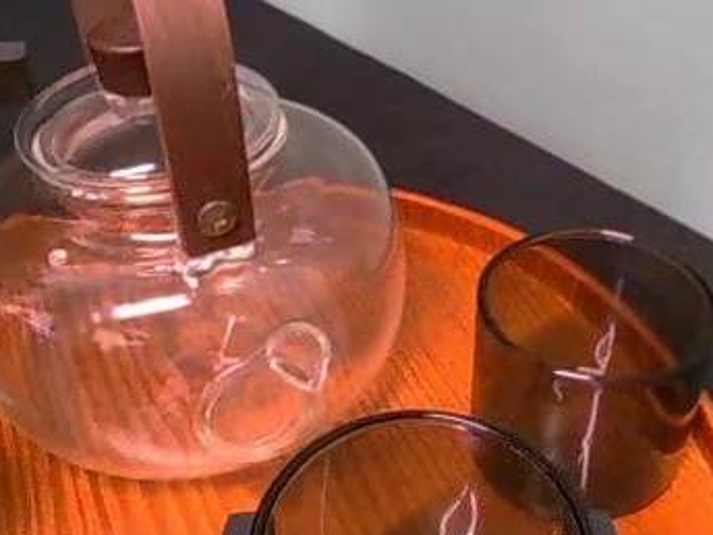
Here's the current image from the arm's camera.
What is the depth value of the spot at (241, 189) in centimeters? 20.5 centimetres
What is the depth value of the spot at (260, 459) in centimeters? 23.8 centimetres
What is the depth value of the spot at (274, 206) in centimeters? 23.2 centimetres
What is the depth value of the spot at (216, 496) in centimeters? 25.2 centimetres
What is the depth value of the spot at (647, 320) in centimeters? 24.4 centimetres
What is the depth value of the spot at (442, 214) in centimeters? 34.3 centimetres
